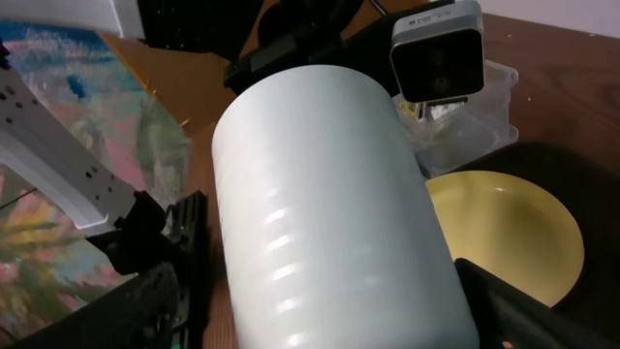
To center the gripper on the plate at (509, 226), go left or right?
[a] left
[b] right
b
how far ahead along the gripper direction is the plate at (509, 226)
[a] 2.6 cm
[b] 21.2 cm
[c] 5.3 cm
[d] 10.6 cm
b
